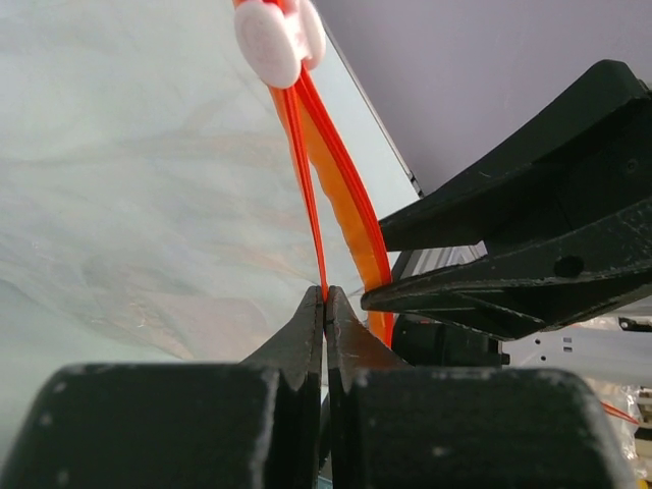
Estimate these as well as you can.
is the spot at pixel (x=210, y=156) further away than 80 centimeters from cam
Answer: Nope.
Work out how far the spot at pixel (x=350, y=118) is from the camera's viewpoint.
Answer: 58.0 centimeters.
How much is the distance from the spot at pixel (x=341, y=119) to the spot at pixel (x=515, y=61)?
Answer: 24.9 centimeters.
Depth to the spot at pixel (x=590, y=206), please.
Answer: 15.2 centimeters.
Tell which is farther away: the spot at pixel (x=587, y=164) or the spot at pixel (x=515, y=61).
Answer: The spot at pixel (x=515, y=61).
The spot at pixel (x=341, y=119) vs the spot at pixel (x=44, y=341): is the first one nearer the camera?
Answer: Nope.
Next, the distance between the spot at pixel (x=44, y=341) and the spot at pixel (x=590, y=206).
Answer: 32.9 centimeters.
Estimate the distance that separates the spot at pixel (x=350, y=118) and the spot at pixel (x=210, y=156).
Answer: 25.2 centimeters.
